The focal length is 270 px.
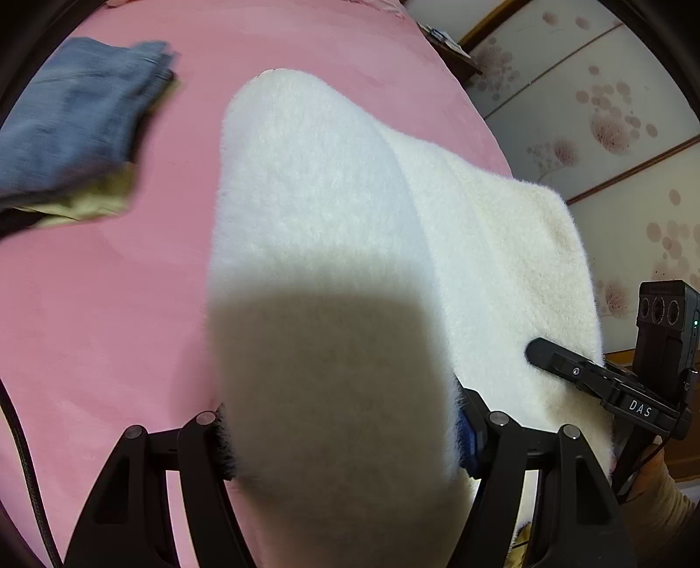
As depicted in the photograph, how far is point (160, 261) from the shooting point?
205 millimetres

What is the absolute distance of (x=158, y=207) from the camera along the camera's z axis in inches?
8.73

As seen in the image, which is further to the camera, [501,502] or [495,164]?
[495,164]

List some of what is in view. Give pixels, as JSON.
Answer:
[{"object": "pink bed", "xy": [96, 306]}, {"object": "thick white fluffy garment", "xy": [333, 227]}]

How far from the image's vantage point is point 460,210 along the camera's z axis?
17.1 centimetres

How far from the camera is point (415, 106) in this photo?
0.465 metres

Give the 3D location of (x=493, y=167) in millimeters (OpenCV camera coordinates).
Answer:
(358, -318, 538)

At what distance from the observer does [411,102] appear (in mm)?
465

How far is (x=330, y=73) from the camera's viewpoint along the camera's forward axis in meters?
0.389

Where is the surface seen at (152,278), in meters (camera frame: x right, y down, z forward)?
(-0.178, -0.016, 0.197)

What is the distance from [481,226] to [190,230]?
264mm

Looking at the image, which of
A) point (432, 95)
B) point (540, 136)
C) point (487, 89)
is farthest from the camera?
point (487, 89)

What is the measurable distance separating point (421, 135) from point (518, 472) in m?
0.537

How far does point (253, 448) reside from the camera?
0.069 m

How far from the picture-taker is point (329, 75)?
386 millimetres

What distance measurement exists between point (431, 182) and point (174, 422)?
0.279m

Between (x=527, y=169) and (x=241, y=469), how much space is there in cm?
156.7

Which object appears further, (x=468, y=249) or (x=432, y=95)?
(x=432, y=95)
